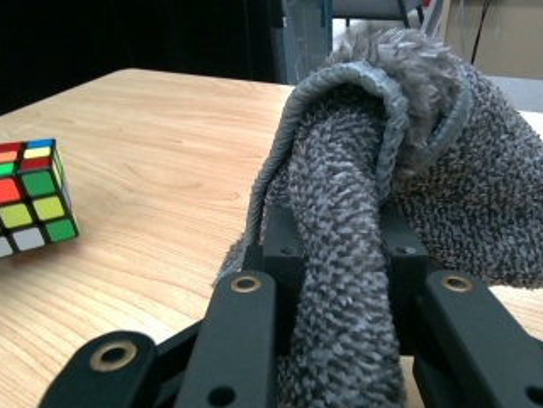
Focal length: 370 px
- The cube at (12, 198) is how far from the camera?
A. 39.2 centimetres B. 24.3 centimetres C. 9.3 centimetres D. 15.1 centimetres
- B
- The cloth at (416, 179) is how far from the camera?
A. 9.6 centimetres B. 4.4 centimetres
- A
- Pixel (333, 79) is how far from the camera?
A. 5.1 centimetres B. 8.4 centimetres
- B
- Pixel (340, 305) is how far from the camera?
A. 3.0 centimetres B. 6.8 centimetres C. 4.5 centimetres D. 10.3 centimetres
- B
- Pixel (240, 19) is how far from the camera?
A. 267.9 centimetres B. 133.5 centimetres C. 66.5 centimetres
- B
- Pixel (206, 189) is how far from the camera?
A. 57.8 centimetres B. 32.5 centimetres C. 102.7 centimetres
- B
